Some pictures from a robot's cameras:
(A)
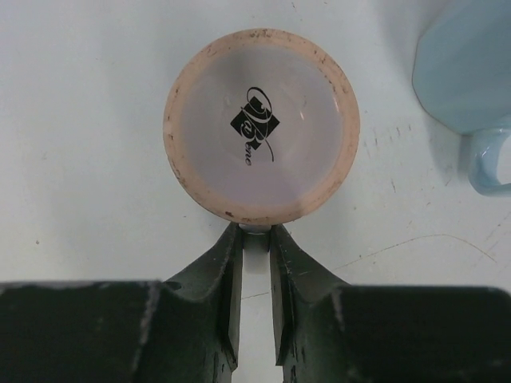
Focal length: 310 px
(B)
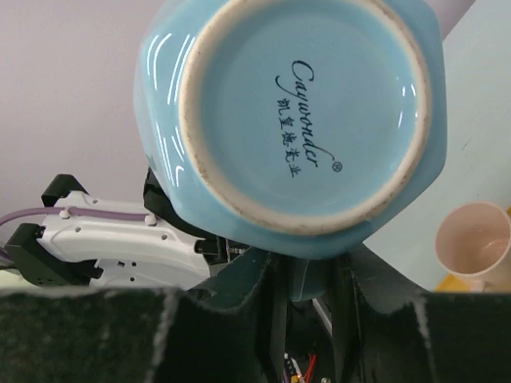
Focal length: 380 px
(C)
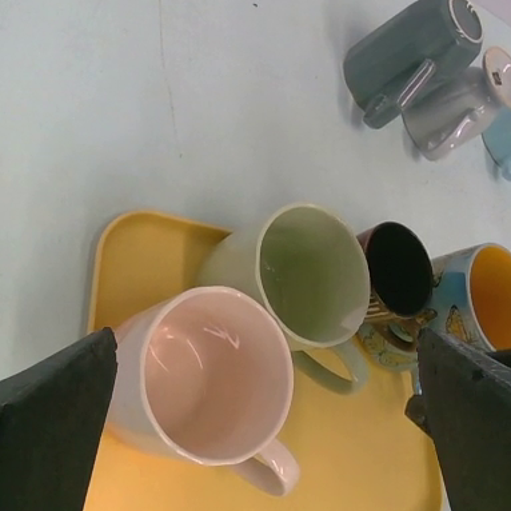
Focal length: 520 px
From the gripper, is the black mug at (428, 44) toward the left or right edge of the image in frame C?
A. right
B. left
A.
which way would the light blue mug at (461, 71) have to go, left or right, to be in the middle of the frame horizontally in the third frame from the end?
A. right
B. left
B.
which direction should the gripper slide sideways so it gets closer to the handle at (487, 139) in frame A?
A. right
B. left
A.
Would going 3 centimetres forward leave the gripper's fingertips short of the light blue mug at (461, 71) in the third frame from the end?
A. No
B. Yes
B.
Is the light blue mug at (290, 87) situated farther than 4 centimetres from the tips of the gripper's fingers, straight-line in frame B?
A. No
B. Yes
B.
